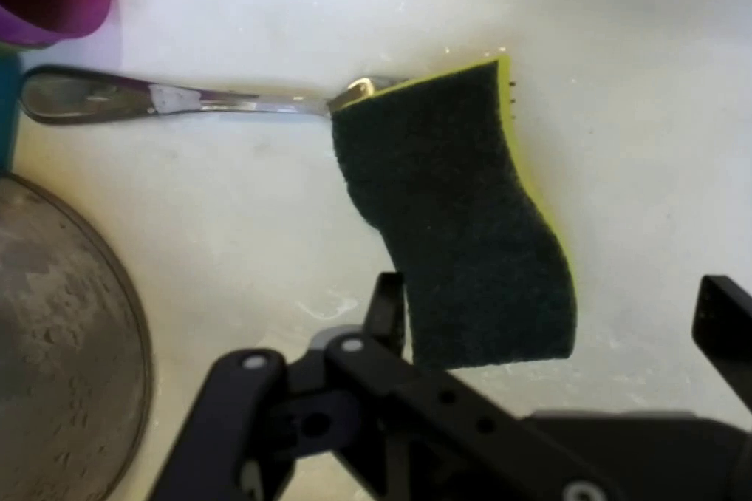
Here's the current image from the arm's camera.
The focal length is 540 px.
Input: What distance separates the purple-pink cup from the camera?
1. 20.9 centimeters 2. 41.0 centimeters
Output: 1
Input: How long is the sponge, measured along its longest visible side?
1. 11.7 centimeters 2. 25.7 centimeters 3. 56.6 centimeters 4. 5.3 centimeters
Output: 1
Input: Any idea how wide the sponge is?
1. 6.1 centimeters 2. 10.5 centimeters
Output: 1
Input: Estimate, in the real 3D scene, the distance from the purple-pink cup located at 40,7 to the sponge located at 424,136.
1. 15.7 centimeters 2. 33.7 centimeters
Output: 1
